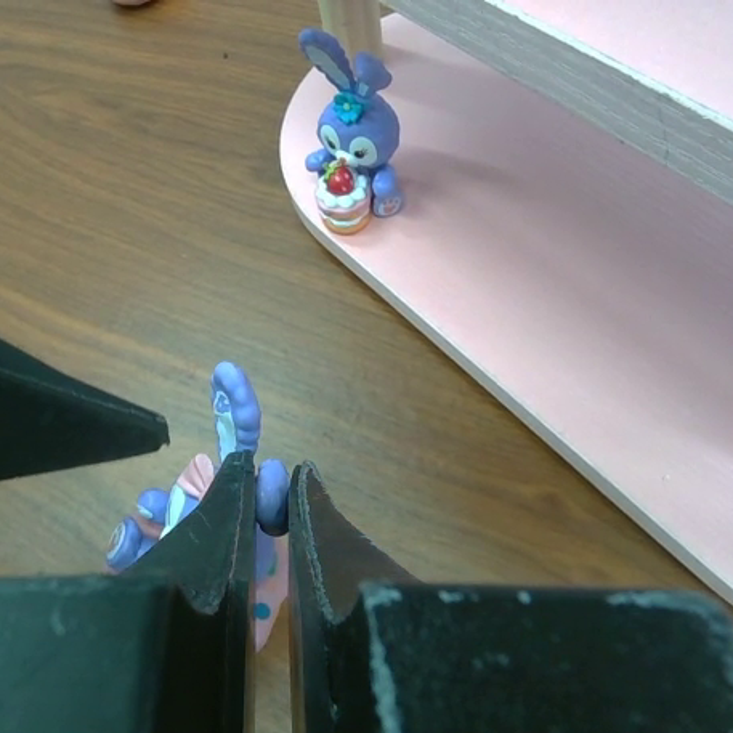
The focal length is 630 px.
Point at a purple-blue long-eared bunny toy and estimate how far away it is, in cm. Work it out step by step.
Pixel: (360, 132)
Opposite edges: (318, 124), (397, 119)
Apparent span = √((397 − 318)² + (124 − 119)²) = 79 px
Actual span ≈ 3.4 cm
Depth = focal length × actual span / apparent span = 630 × 3.4 / 79 = 27.1 cm
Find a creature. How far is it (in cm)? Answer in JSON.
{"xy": [161, 509], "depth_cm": 18.0}
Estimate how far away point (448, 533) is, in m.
0.27
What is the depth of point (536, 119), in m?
0.31
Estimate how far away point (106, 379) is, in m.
0.34
